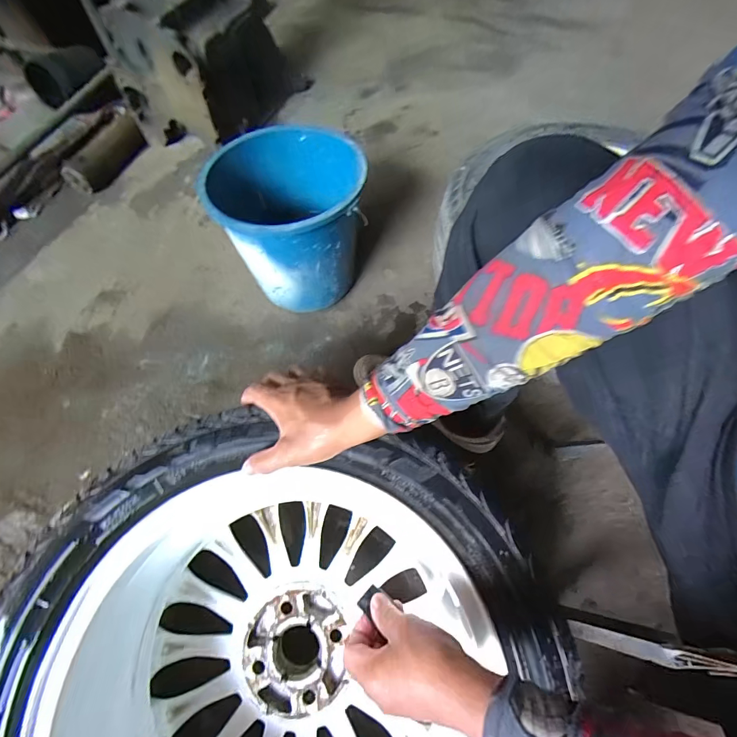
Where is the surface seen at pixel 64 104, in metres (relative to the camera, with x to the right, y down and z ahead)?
(-1.030, -0.892, 1.242)

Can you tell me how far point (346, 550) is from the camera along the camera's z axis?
0.52 metres

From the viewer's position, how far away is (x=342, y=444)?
1.139ft

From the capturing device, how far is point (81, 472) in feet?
2.20

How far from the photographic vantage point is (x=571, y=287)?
0.704 feet

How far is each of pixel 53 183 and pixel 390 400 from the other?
137.0 centimetres

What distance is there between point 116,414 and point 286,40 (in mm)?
1348

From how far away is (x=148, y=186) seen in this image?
3.906 ft

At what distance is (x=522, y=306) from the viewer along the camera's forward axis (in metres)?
0.23

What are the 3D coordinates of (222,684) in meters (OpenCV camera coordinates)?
(-0.188, 0.406, 0.471)

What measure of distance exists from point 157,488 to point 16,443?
1.800 ft

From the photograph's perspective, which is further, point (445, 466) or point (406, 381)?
point (445, 466)

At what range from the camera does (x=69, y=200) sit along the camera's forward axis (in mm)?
1103

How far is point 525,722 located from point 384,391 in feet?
0.77

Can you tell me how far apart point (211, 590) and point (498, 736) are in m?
0.41

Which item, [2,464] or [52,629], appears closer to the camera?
[52,629]

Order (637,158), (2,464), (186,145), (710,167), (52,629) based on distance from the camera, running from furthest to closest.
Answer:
(186,145)
(2,464)
(52,629)
(637,158)
(710,167)

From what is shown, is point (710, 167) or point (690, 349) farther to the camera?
point (690, 349)

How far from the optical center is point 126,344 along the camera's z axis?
0.81m

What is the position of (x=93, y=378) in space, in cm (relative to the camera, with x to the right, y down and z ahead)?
(-58.9, 2.2, 78.7)

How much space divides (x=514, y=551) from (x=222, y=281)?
0.81 metres

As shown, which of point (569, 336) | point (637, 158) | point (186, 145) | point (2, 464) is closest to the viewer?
point (637, 158)

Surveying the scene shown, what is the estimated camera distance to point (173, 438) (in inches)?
15.50
